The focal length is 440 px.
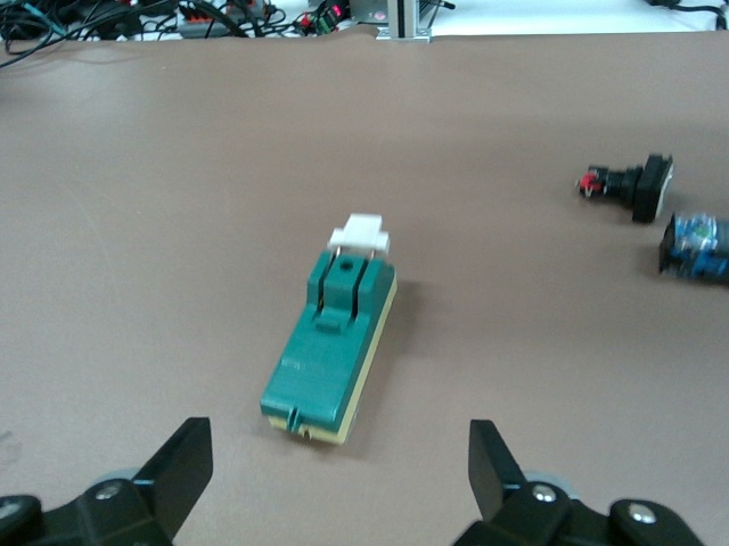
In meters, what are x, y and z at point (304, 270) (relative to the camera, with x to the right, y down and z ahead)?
(-0.048, -0.006, 0.337)

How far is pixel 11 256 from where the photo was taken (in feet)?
1.249

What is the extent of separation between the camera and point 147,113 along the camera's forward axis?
0.563 meters

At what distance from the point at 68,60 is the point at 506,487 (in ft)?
3.050

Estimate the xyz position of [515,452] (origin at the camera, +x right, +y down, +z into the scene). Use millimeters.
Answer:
(77, 91, 229)

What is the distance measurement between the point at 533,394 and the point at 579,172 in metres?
0.237

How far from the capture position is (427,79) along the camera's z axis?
0.561 meters

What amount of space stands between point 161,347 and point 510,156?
0.345m

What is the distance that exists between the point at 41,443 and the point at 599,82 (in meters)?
0.623

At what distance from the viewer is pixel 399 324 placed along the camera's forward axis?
0.293 m

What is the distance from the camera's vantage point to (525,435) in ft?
0.769

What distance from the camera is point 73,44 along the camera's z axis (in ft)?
2.630

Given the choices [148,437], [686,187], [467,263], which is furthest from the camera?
[686,187]

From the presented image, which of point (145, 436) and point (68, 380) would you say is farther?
point (68, 380)

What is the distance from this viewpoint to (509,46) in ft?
2.015

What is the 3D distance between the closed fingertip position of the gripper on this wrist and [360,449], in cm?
7.8

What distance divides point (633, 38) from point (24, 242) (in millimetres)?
762

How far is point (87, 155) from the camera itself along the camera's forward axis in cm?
49.8

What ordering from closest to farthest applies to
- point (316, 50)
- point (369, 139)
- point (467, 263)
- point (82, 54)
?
point (467, 263) → point (369, 139) → point (316, 50) → point (82, 54)

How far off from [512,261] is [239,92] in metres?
0.442

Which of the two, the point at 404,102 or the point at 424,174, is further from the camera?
the point at 404,102

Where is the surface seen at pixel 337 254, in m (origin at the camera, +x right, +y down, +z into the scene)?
(-0.019, -0.015, 0.277)

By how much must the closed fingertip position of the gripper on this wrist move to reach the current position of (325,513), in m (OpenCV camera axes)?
(-0.011, 0.054, 0.051)

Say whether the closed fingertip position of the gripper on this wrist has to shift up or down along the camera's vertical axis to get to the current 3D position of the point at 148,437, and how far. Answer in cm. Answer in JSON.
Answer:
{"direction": "down", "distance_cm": 3.0}

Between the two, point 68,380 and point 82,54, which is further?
point 82,54

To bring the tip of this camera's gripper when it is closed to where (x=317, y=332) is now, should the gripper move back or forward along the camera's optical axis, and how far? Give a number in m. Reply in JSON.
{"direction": "forward", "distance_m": 0.091}

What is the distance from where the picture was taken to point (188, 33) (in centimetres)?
79.0
